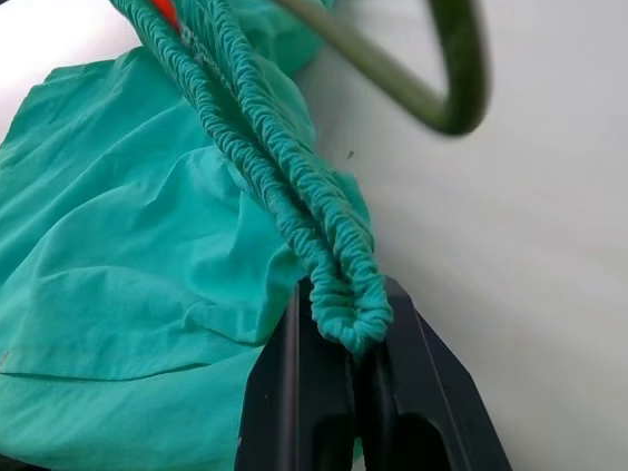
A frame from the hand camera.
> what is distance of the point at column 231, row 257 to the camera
roughly 14.7cm
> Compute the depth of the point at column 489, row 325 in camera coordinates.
roughly 13.9cm
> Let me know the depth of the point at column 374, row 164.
roughly 18.1cm
